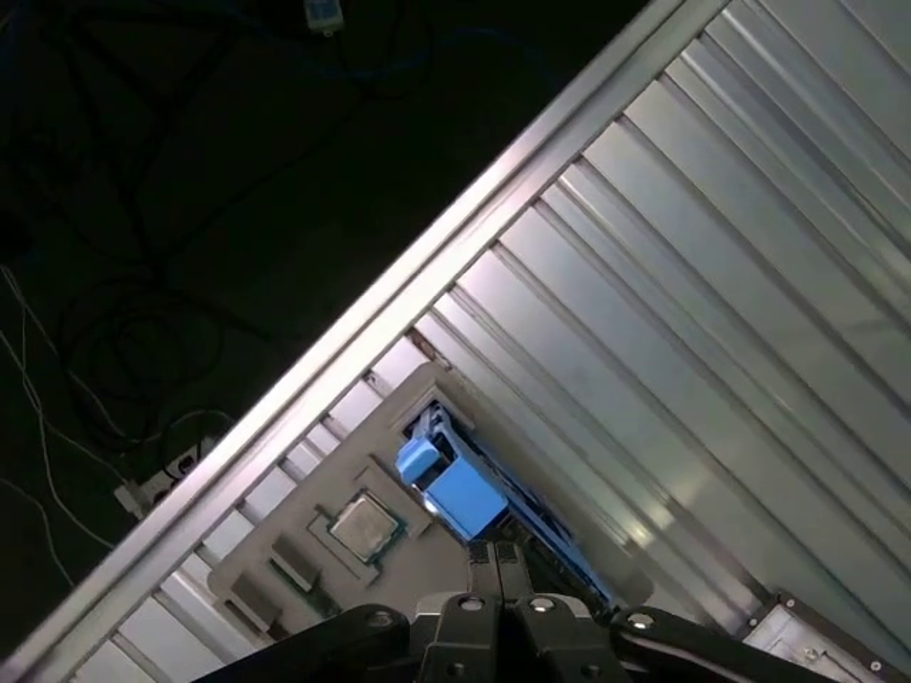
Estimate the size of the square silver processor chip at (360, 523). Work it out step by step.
Actual span ~ 3.5 cm
Edges: (344, 508), (385, 546)
Span in the image = sqrt((385 - 344)**2 + (546 - 508)**2) = 56 px
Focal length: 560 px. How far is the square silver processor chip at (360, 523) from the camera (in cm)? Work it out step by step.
Depth = focal length * actual span / span in the image = 560 * 3.5 / 56 = 35.0 cm
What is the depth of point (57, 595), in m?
1.209
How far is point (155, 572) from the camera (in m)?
0.366
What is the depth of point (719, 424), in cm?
38.0
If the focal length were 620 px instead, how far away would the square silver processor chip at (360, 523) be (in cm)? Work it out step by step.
Depth = focal length * actual span / span in the image = 620 * 3.5 / 56 = 38.8 cm
